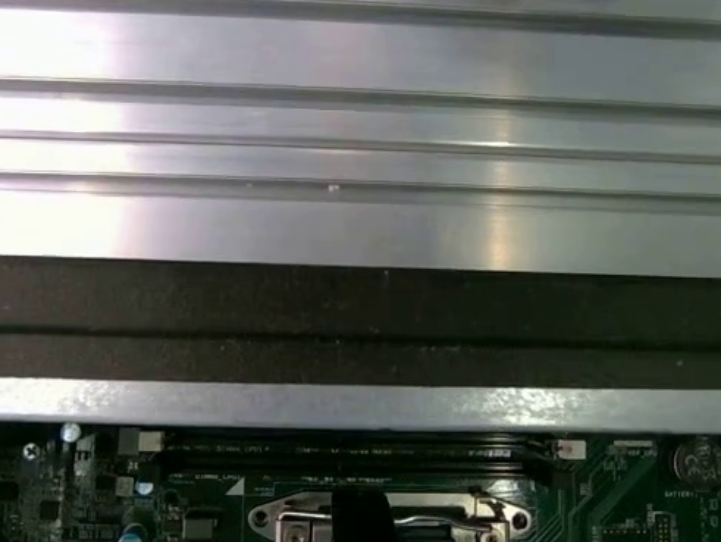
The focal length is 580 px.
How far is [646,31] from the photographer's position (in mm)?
271

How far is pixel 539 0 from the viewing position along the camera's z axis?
26.5 centimetres

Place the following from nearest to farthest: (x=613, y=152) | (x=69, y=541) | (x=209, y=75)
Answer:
(x=69, y=541)
(x=209, y=75)
(x=613, y=152)

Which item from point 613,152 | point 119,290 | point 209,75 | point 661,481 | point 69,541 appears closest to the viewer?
point 119,290

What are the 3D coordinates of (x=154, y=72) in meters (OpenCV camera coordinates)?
(-0.088, -0.084, 0.243)

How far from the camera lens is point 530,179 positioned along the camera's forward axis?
0.857 feet

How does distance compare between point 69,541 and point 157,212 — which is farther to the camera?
point 157,212

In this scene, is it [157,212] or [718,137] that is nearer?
[157,212]

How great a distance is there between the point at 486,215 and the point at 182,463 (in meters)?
0.16

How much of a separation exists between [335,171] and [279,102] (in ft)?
0.12

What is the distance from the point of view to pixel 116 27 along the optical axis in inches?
9.54

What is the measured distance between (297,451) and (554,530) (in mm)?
99

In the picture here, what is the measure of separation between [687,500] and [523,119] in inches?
6.51

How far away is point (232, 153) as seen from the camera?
246 millimetres

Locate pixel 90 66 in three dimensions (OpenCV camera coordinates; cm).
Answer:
(-11.5, -8.7, 24.0)

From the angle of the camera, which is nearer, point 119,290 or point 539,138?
point 119,290

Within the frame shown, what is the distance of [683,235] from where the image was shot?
0.27 m

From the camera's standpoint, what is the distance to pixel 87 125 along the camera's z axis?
0.24 m

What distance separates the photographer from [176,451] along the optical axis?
0.652 ft

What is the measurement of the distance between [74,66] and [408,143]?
14.6cm

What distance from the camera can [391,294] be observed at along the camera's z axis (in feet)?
0.22

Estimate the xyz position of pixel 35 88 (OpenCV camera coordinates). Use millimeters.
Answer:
(-137, -77, 236)

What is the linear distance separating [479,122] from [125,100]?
15.3cm
